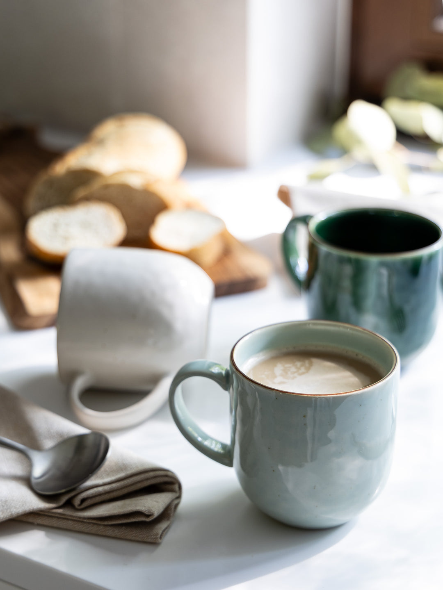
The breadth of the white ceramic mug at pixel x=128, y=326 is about 0.095 metres.
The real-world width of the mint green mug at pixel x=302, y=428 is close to 0.101 metres.
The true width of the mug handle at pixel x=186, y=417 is 0.033 metres.
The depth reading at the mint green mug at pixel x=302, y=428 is 0.503 metres.
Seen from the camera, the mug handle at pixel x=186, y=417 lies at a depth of 0.560 metres.
